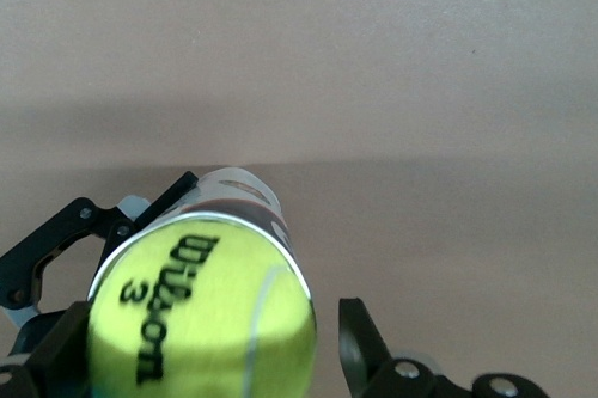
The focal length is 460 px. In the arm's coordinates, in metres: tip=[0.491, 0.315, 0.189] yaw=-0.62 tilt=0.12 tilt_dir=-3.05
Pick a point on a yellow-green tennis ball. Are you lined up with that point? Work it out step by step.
Yellow-green tennis ball: pixel (202, 334)
Where the gripper would land: (218, 312)
Offset right in the picture: about 0.001 m
Offset up in the picture: about 0.017 m (measured in the arm's xy plane; from this camera angle, the point appears below the landing spot)
Picture right, in the arm's axes = (cos(yaw), sin(yaw)) = (cos(-0.62), sin(-0.62)) = (0.814, -0.581)
Picture up, in the arm's axes = (-sin(yaw), cos(yaw)) = (0.581, 0.814)
Move = offset right * picture right + offset up * picture up = 0.001 * (0.814, -0.581) + 0.017 * (0.581, 0.814) = (0.011, 0.013) m
New position = tip + move = (0.491, 0.315) + (0.011, 0.013) = (0.502, 0.328) m
Distance to move = sqrt(0.011^2 + 0.013^2) = 0.017 m
Lined up (within 0.02 m)? 0.017 < 0.02, so yes
